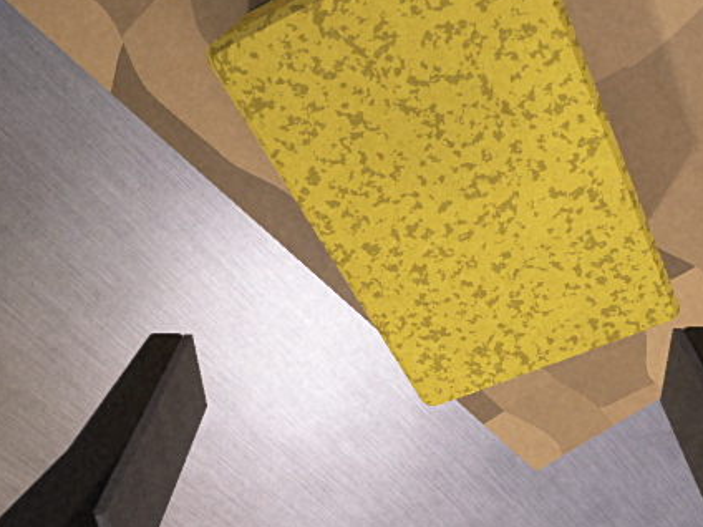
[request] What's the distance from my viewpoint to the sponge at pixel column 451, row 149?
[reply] 0.150 meters
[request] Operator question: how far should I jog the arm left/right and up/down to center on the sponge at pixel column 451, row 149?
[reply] right 0.005 meters, then up 0.008 meters
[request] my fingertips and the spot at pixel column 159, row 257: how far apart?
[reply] 0.142 meters
